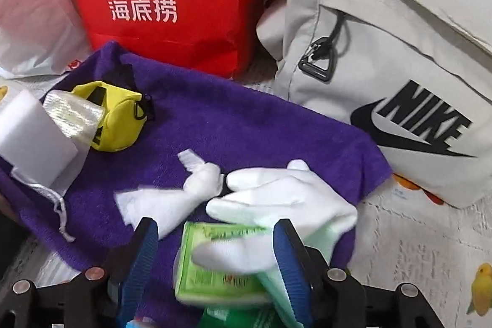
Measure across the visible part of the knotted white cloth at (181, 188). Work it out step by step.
True size ≈ 8.8 cm
Edge pixels: (125, 224), (218, 166)
Size in the image = sqrt((218 - 125)^2 + (224 - 166)^2) = 110 px
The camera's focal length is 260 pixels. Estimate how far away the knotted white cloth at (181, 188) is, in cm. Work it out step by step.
Depth = focal length * true size / size in the image = 260 * 8.8 / 110 = 20.8 cm
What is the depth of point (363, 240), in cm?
18.7
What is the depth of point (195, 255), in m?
0.13
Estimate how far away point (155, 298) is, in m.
0.15
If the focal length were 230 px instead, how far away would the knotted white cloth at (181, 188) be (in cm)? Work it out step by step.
Depth = focal length * true size / size in the image = 230 * 8.8 / 110 = 18.4 cm
